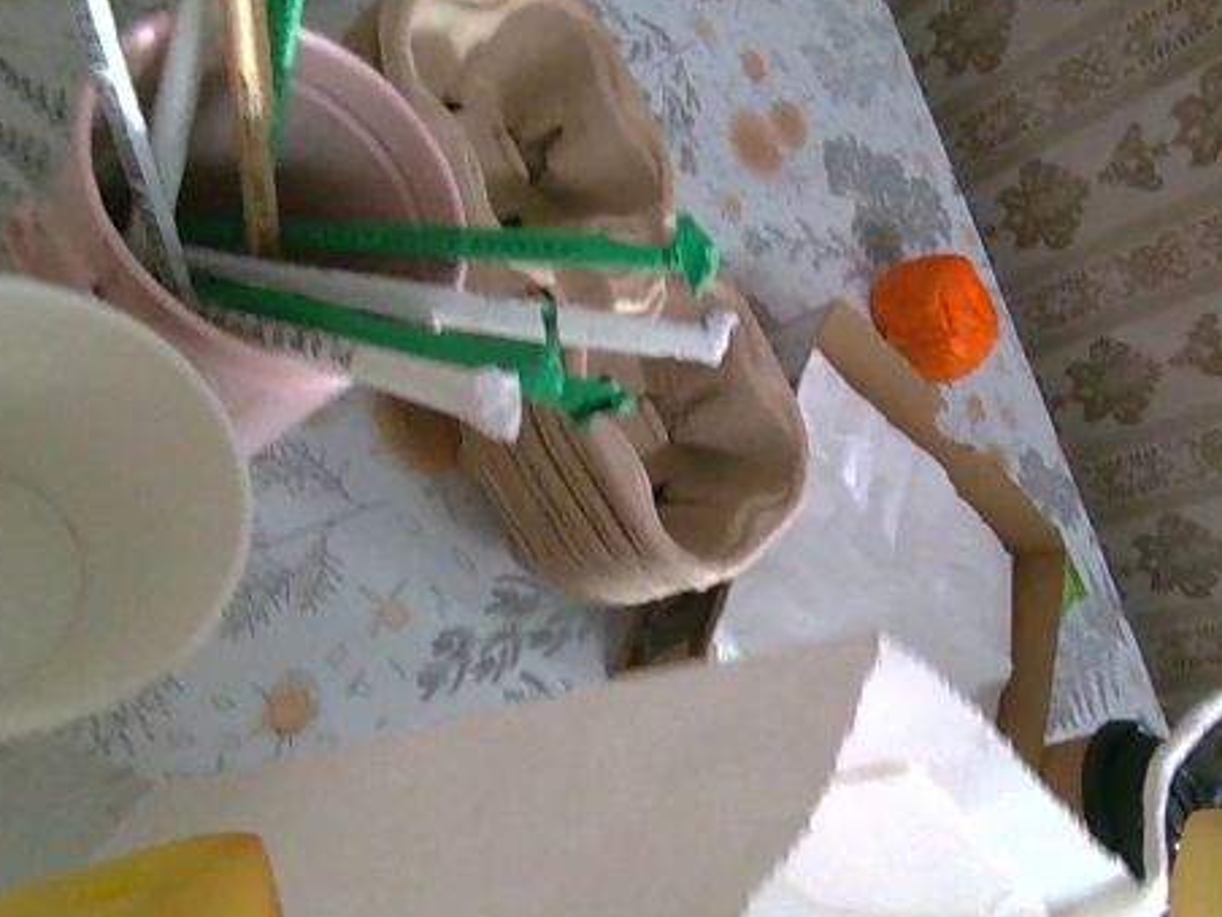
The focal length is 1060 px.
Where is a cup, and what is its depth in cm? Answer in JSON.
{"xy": [41, 485], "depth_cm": 27.1}
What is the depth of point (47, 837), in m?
0.28
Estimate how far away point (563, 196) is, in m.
0.39
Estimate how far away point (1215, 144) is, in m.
0.69
